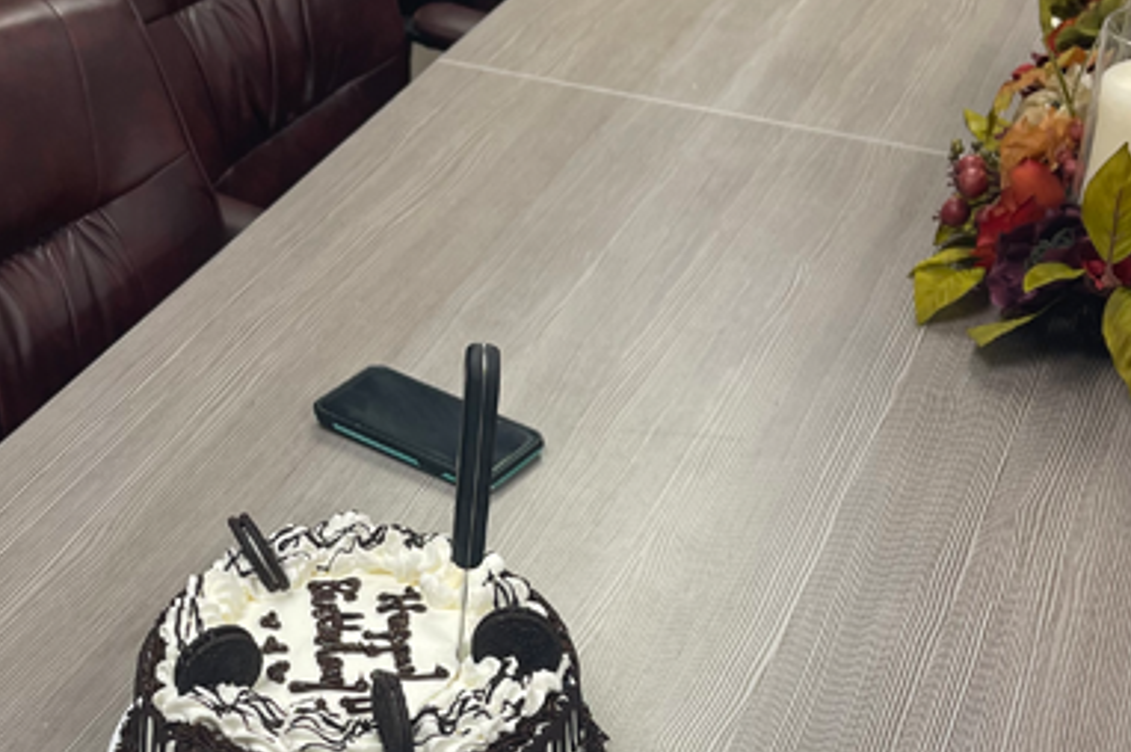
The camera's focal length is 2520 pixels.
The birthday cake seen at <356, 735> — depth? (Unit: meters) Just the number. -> 1.215
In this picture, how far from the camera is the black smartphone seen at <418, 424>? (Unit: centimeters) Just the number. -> 155.2
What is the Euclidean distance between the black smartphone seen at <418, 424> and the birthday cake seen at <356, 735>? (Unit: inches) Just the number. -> 14.5
